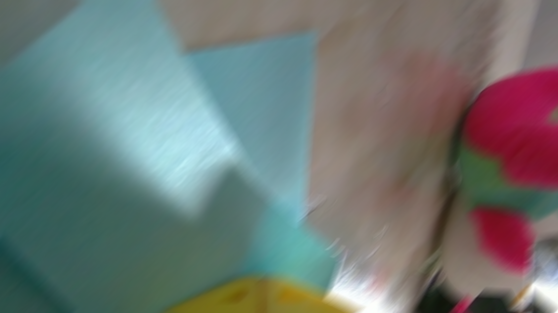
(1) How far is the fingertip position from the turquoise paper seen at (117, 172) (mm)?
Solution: 53 mm.
